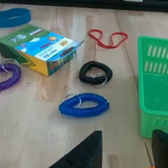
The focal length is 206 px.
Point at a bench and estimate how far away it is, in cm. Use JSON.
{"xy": [39, 130], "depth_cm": 23.1}
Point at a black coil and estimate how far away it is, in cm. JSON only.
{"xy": [95, 73], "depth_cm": 31.3}
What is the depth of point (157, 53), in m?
0.301
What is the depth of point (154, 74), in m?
0.320
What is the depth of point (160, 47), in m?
0.297
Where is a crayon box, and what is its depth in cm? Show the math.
Location: (39, 48)
Endpoints: (1, 37), (70, 60)
Span in pixels = √((70 − 1)² + (60 − 37)²) = 73 px
Physical span ≈ 10.8 cm
Distance from the camera = focal length × physical span ÷ span in pixels = 206 × 10.8 ÷ 73 = 30.5 cm
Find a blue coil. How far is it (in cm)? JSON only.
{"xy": [83, 104], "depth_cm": 26.2}
